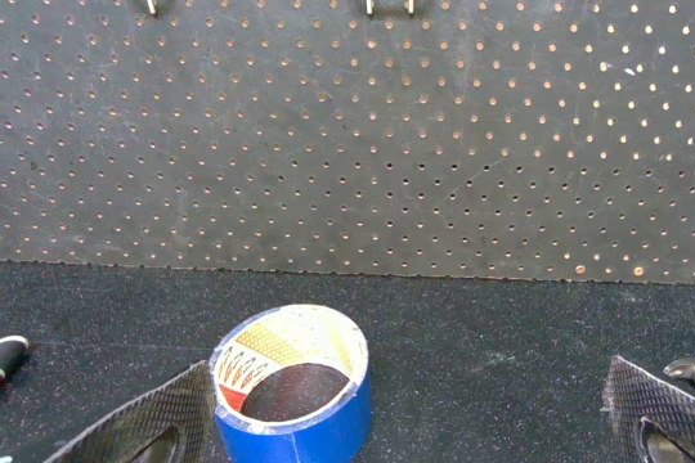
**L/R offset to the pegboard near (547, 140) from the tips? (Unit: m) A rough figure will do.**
0.10 to the right

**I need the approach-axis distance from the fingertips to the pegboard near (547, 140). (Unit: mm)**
244

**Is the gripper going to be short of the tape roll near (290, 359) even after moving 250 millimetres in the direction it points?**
no

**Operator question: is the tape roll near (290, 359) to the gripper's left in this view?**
yes

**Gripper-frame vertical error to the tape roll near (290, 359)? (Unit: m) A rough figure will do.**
0.14 down

